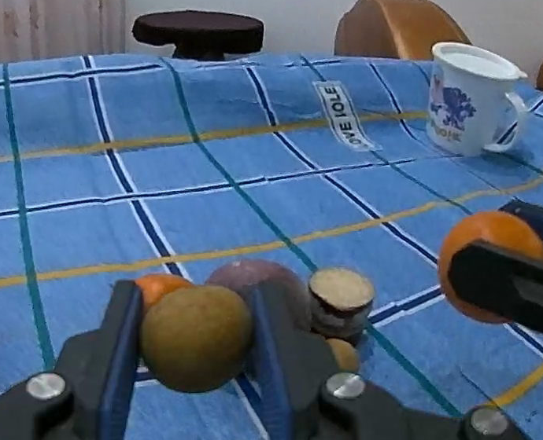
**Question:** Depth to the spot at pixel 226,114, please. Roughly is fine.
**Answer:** 43 cm

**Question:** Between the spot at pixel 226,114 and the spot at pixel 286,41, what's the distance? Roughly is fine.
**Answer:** 218 cm

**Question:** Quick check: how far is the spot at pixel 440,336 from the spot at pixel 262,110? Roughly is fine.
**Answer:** 28 cm

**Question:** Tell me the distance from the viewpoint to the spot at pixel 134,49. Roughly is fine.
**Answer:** 234 cm

